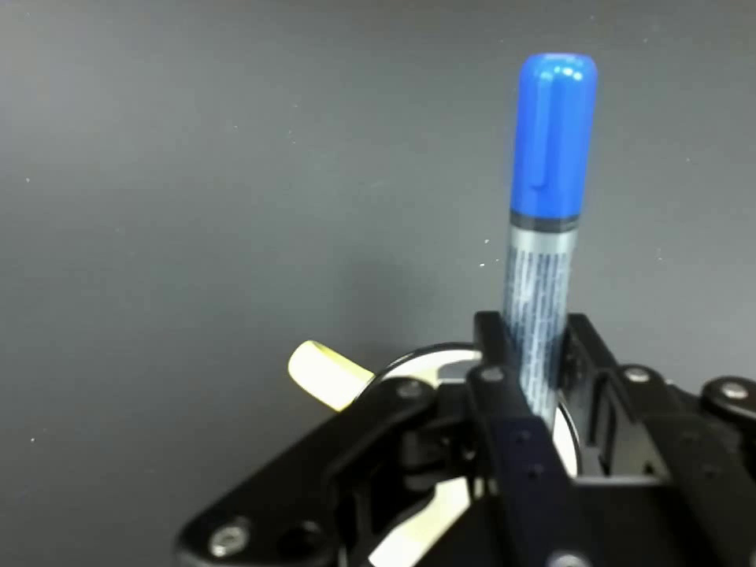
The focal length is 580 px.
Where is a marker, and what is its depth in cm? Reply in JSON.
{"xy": [558, 73], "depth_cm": 12.7}
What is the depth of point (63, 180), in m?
0.289
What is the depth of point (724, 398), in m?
0.118
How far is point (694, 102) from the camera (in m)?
0.319
